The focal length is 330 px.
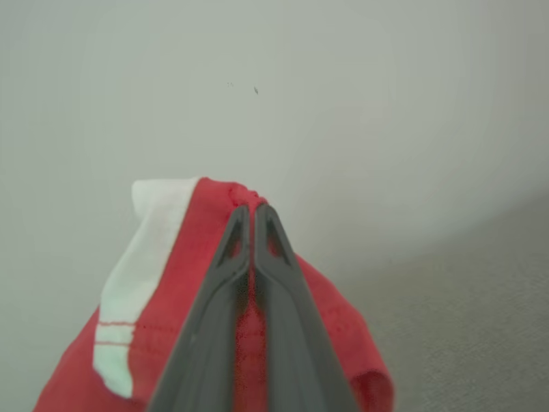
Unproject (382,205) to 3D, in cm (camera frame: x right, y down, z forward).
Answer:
(17.5, -0.1, 54.9)

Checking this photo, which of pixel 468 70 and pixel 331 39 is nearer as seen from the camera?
pixel 331 39

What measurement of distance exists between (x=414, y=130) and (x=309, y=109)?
0.588ft

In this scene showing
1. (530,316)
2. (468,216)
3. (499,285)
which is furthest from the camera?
(468,216)

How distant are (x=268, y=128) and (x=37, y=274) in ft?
1.229

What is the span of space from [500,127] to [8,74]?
2.346 ft

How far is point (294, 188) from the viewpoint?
49.5 centimetres

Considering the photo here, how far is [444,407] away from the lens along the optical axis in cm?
27.2

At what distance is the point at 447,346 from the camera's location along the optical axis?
1.068 feet

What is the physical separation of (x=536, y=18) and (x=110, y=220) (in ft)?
2.377

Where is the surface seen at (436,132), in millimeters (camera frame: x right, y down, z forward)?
(257, -117, 539)

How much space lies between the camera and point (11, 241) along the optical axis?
398 mm

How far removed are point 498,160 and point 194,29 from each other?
0.544 m

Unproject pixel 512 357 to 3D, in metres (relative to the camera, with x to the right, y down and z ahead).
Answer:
(0.212, 0.135, 0.299)

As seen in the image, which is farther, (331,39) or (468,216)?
(468,216)

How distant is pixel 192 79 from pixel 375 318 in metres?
0.365

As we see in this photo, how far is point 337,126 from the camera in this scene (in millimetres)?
488

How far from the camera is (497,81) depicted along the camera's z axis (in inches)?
21.51

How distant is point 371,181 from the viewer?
531 millimetres

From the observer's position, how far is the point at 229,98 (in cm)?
43.3

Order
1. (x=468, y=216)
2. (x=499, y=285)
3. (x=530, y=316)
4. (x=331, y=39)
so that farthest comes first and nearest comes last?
(x=468, y=216)
(x=331, y=39)
(x=499, y=285)
(x=530, y=316)

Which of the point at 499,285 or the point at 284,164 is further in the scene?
the point at 284,164

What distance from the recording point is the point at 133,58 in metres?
0.381
